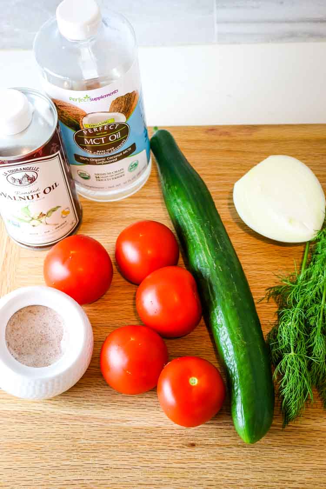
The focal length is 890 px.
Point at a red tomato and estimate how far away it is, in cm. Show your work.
Pixel: (169, 301)
Opposite edges: (160, 268), (180, 336)
Size in the image = sqrt((180 - 160)^2 + (336 - 268)^2) = 71 px
Actual size: about 6.2 cm
Distance = focal length * actual size / size in the image = 890 * 6.2 / 71 = 77.7 cm
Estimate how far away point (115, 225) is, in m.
0.894
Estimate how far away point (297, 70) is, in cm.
102.5
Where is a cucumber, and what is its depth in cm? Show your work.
Pixel: (219, 288)
Opposite edges: (162, 129), (265, 433)
Size in the image = sqrt((265 - 162)^2 + (433 - 129)^2) = 321 px
Actual size: about 28.5 cm
Distance = focal length * actual size / size in the image = 890 * 28.5 / 321 = 79.0 cm
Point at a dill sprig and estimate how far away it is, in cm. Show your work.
Pixel: (291, 344)
Opposite edges: (293, 420), (306, 247)
Size in the image = sqrt((306 - 293)^2 + (420 - 247)^2) = 173 px
Actual size: about 14.9 cm
Distance = focal length * actual size / size in the image = 890 * 14.9 / 173 = 76.7 cm
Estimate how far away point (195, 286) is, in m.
0.794
